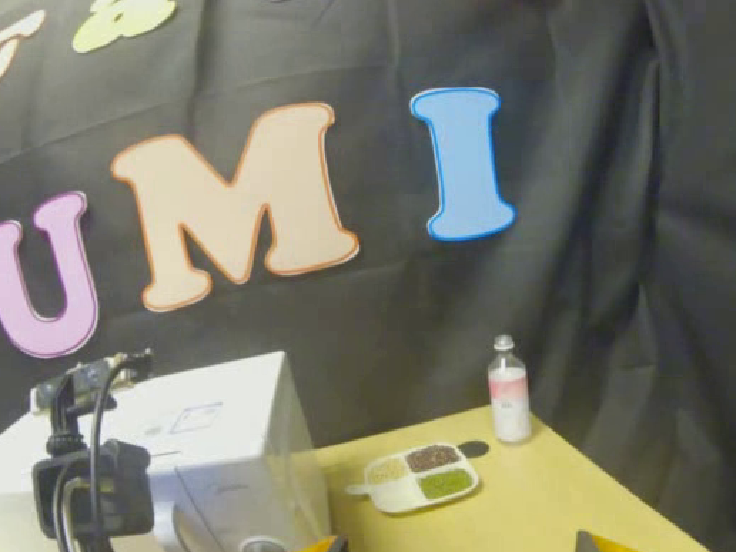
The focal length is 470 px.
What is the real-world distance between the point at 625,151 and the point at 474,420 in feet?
2.083

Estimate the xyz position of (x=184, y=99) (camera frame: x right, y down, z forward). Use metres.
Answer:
(-0.311, -0.339, 0.660)

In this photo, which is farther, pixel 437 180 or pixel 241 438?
pixel 437 180

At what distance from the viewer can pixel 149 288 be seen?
686 millimetres

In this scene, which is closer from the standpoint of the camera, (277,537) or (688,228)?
(277,537)

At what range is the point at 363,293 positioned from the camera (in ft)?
2.409

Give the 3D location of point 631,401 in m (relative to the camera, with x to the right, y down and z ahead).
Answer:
(0.530, 0.277, 0.784)

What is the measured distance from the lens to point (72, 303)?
2.191 feet

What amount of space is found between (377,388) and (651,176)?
2.237ft

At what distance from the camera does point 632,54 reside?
690mm

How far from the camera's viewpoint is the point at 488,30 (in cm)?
70.5

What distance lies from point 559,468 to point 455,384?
10.71 inches

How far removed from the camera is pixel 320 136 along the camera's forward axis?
0.693m

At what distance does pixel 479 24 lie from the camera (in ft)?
2.303

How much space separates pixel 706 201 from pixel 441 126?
0.481 meters

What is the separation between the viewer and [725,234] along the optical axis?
601mm

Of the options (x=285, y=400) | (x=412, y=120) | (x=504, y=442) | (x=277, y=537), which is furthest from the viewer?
(x=412, y=120)

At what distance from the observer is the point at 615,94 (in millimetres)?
709

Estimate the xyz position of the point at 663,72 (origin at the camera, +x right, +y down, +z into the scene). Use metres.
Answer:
(0.523, -0.485, 0.665)

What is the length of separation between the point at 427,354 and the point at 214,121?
0.567 m

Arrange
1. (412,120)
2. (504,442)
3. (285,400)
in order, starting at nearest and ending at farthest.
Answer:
(285,400) < (504,442) < (412,120)

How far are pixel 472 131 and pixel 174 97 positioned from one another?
1.640 ft

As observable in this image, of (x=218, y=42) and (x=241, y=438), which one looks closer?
(x=241, y=438)
